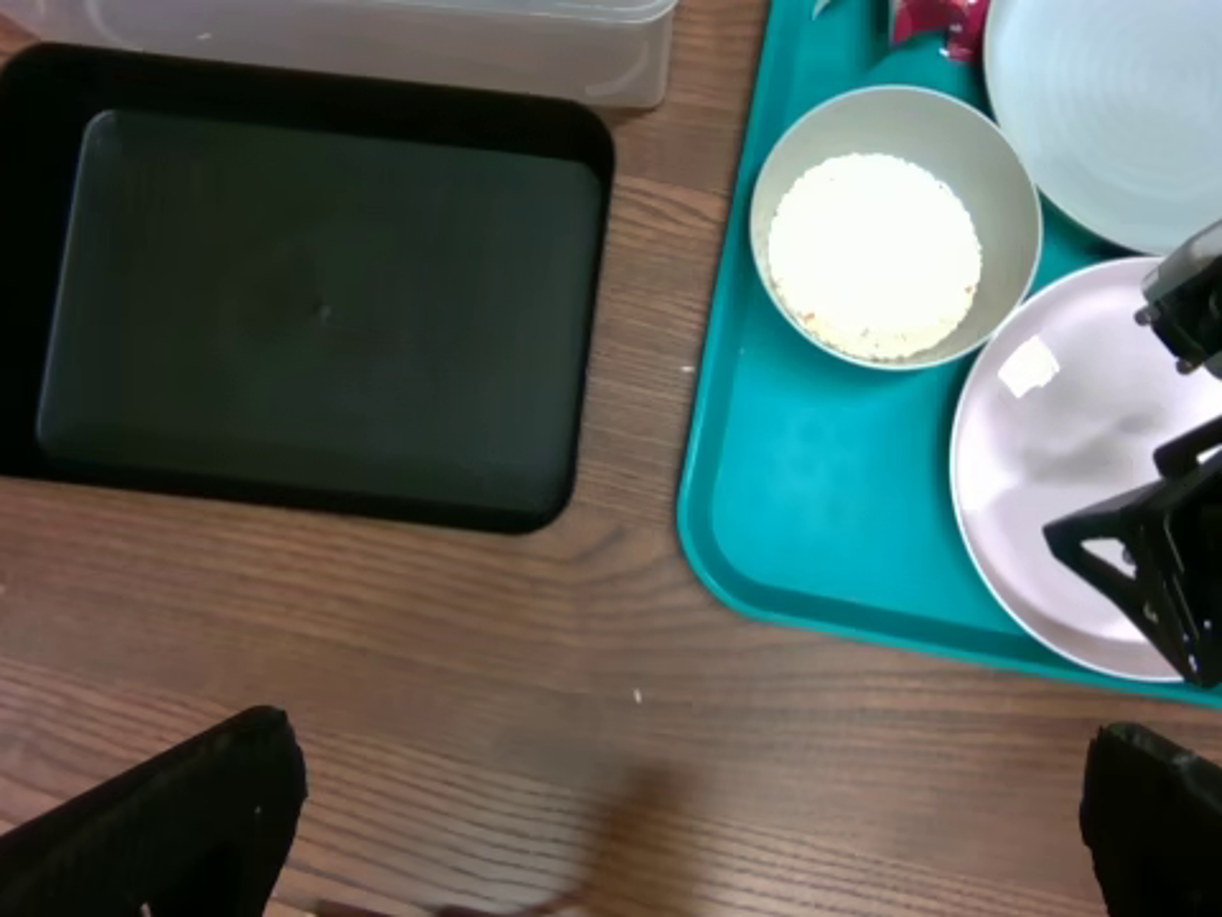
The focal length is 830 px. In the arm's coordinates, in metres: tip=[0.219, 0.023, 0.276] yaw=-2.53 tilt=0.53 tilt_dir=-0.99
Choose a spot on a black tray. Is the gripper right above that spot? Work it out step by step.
Black tray: at (281, 263)
Spot straight below the gripper: (678, 578)
Error right in the picture ≈ -0.189 m
Error up in the picture ≈ 0.143 m
Picture right, in the arm's axes = (cos(yaw), sin(yaw)) = (cos(-2.53), sin(-2.53)) = (-0.819, -0.574)
Picture up, in the arm's axes = (-sin(yaw), cos(yaw)) = (0.574, -0.819)
Move = error right * picture right + error up * picture up = -0.189 * (-0.819, -0.574) + 0.143 * (0.574, -0.819) = (0.237, -0.009) m
Goal = tip + move = (0.219, 0.023) + (0.237, -0.009) = (0.456, 0.014) m
Length of the move = sqrt(0.237^2 + (-0.009)^2) = 0.237 m
Lined up (within 0.02 m)? 0.237 >= 0.02, so no
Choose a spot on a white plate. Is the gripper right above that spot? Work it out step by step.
White plate: at (1182, 105)
Spot straight below the gripper: (678, 578)
Error right in the picture ≈ 0.235 m
Error up in the picture ≈ 0.225 m
Picture right, in the arm's axes = (cos(yaw), sin(yaw)) = (cos(-2.53), sin(-2.53)) = (-0.819, -0.574)
Picture up, in the arm's axes = (-sin(yaw), cos(yaw)) = (0.574, -0.819)
Move = error right * picture right + error up * picture up = 0.235 * (-0.819, -0.574) + 0.225 * (0.574, -0.819) = (-0.063, -0.319) m
Goal = tip + move = (0.219, 0.023) + (-0.063, -0.319) = (0.156, -0.296) m
Length of the move = sqrt((-0.063)^2 + (-0.319)^2) = 0.325 m
Lined up (within 0.02 m)? 0.325 >= 0.02, so no
